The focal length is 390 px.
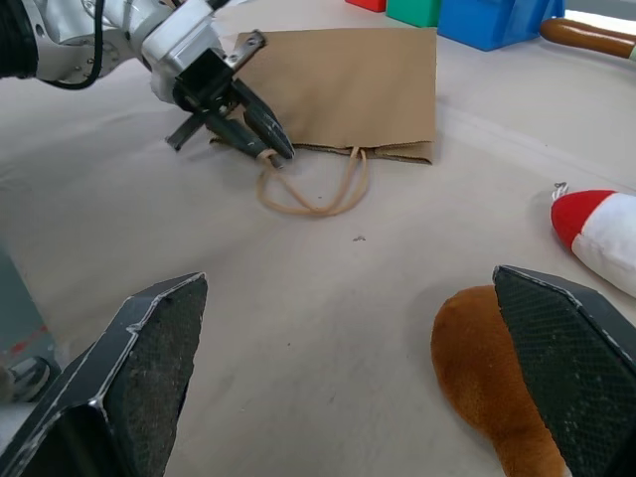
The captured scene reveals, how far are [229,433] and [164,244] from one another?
13.6 centimetres

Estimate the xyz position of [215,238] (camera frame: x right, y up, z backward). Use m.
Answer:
(-0.066, 0.001, -0.265)

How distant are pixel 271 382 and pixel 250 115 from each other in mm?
208

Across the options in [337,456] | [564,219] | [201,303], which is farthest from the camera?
[564,219]

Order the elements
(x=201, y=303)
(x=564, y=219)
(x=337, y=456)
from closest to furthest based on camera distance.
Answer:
(x=201, y=303) → (x=337, y=456) → (x=564, y=219)

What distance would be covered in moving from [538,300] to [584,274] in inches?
7.62

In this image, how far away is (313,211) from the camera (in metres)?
0.28

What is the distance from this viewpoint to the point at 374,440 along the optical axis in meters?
0.17

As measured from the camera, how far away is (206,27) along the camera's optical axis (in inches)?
11.03

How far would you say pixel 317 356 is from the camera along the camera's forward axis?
0.20 m

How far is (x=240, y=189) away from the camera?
12.01 inches

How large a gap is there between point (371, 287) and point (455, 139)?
0.643ft

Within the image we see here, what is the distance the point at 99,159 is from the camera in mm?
340

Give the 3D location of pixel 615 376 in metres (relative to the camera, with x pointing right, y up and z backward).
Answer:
(0.048, -0.021, -0.062)

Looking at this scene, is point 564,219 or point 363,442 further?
point 564,219

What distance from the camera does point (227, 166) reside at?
32.8 centimetres

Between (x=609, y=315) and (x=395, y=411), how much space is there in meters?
0.13

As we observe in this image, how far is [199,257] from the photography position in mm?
253

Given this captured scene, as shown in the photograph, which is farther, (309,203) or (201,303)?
(309,203)

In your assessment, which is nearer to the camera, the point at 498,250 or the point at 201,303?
the point at 201,303

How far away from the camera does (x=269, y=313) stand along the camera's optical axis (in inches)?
8.73

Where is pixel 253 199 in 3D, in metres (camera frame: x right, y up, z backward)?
(-0.044, 0.031, -0.295)

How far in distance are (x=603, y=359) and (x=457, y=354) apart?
0.11m
